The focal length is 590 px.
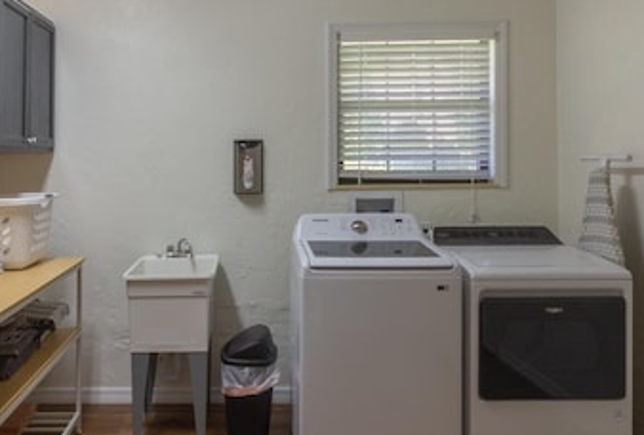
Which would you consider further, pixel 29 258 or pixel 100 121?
pixel 100 121

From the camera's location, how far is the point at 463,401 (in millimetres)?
2404

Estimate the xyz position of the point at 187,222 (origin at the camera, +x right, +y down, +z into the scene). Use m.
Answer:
(-0.75, 0.03, 3.41)

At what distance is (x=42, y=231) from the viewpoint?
300 centimetres

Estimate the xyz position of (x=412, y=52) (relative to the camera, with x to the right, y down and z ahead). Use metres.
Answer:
(0.53, -0.94, 3.39)

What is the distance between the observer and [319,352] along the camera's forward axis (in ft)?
7.77

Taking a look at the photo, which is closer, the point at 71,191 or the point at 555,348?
the point at 555,348

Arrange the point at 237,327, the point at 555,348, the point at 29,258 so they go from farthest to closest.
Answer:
the point at 237,327 > the point at 29,258 > the point at 555,348

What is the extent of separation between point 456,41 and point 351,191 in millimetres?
1046

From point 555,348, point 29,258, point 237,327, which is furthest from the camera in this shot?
point 237,327

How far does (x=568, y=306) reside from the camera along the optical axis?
230 cm

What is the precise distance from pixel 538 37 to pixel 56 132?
9.04 feet

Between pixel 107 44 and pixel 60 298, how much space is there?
56.8 inches

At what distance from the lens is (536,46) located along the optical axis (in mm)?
3299

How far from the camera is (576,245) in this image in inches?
118

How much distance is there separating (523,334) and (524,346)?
0.16 feet

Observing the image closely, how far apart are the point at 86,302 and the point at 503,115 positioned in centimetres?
260

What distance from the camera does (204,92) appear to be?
3.41 meters

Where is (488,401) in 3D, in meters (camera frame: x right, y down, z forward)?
(0.69, 0.76, 2.33)

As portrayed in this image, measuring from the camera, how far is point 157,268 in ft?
10.8

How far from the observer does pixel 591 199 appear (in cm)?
265

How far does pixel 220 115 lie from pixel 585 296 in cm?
217
